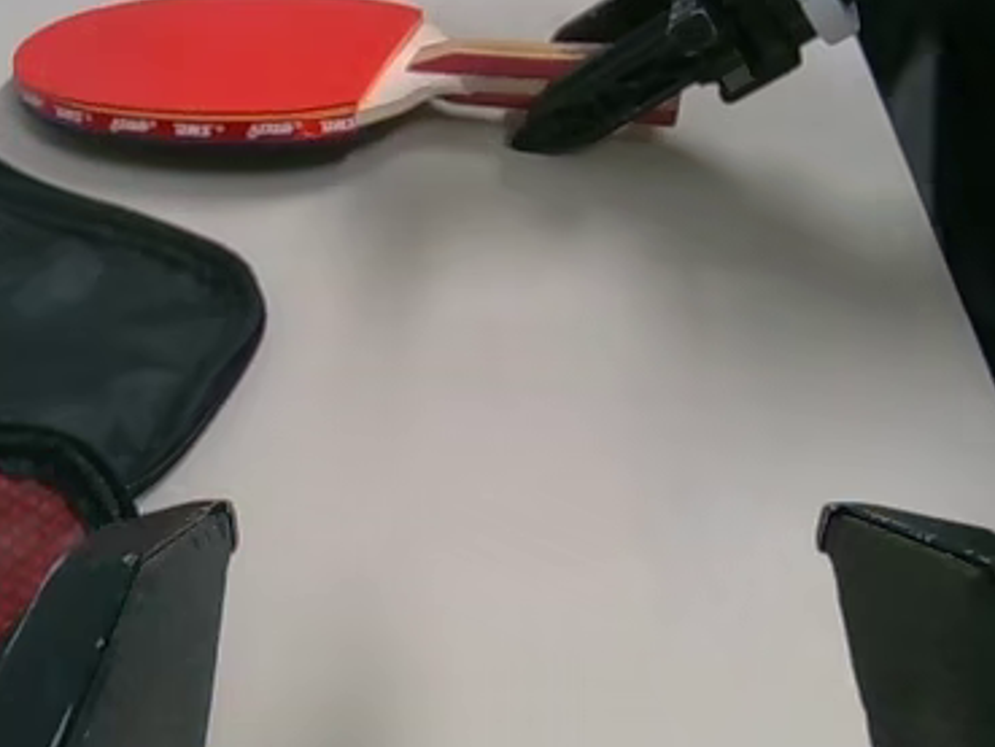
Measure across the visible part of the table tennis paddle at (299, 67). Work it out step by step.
True size ~ 20.8 cm
Edges: (14, 67), (573, 67)
Size in the image = 573 - 14 = 559 px
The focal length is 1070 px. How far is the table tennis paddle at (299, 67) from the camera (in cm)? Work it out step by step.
Depth = focal length * true size / size in the image = 1070 * 20.8 / 559 = 39.8 cm
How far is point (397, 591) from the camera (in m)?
0.244
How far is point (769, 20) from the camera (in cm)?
33.7
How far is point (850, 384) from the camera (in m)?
0.304
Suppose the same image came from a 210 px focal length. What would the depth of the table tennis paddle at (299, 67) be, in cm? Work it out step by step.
Depth = focal length * true size / size in the image = 210 * 20.8 / 559 = 7.8 cm
